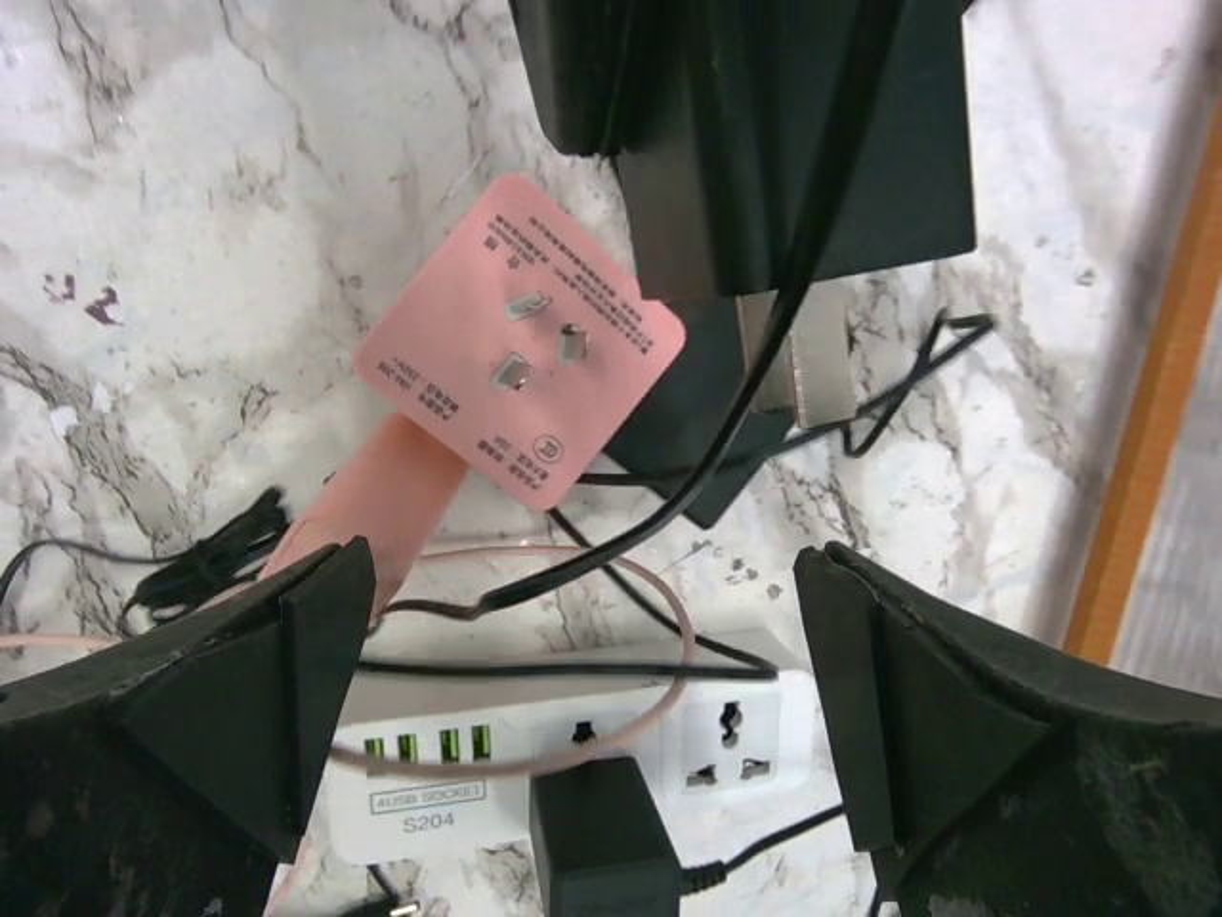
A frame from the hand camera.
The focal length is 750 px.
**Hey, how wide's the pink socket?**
5.9 cm

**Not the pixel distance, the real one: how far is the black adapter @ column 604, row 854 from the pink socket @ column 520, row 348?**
13.3 cm

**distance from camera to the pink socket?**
17.5 cm

